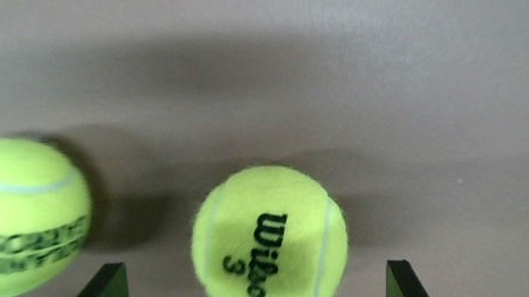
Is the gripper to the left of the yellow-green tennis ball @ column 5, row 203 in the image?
no
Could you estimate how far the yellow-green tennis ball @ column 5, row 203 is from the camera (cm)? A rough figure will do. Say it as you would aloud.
eighteen centimetres
